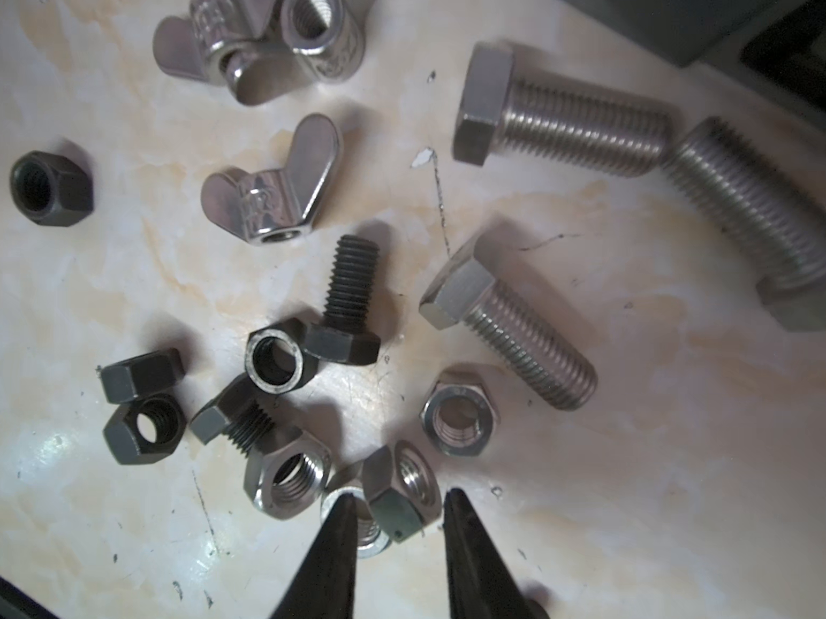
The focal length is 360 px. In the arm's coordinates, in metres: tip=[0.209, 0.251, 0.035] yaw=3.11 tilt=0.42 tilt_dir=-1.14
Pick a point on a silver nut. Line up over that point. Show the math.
Silver nut: pixel (398, 478)
Going straight down, the gripper lands at: (410, 503)
Error right in the image ≈ -0.003 m
Error up in the image ≈ 0.005 m
Image right, in the arm's axes = (cos(yaw), sin(yaw)) = (cos(3.11), sin(3.11)) = (-1.000, 0.032)
Image up, in the arm's axes = (-sin(yaw), cos(yaw)) = (-0.032, -1.000)
Move = error right × image right + error up × image up = -0.003 × (-1.000, 0.032) + 0.005 × (-0.032, -1.000) = (0.003, -0.005) m
Goal = tip + move = (0.209, 0.251) + (0.003, -0.005) = (0.212, 0.246) m
Length of the move = √(0.003² + (-0.005)²) = 0.006 m
Already lined up (within 0.02 m)? 0.006 < 0.02, so yes
